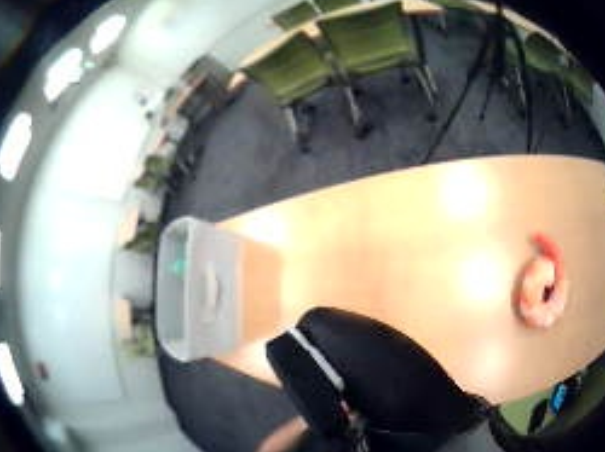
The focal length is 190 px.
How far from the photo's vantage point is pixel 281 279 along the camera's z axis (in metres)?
0.431

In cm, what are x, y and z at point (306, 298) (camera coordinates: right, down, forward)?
(0.9, 15.8, 39.3)

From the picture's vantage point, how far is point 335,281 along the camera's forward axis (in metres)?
0.372

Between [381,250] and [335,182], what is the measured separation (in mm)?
962

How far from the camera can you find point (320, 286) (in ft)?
1.260

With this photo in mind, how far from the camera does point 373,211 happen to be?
36.4 cm

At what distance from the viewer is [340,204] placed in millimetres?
404

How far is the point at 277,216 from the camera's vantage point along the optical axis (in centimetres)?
47.7

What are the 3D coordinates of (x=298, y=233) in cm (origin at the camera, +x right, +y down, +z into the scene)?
(-0.8, 1.7, 43.7)

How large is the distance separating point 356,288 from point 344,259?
6.3cm

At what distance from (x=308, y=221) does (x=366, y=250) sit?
5.78 inches

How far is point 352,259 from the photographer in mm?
366

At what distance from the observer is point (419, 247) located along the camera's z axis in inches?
12.26

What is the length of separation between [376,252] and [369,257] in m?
0.017

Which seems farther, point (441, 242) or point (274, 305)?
point (274, 305)

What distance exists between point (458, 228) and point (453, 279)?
0.300ft

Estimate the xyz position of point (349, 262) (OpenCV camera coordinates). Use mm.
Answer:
(95, 72, 367)

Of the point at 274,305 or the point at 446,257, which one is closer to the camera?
the point at 446,257

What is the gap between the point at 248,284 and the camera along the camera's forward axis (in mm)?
474

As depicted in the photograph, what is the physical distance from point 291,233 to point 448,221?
333 millimetres
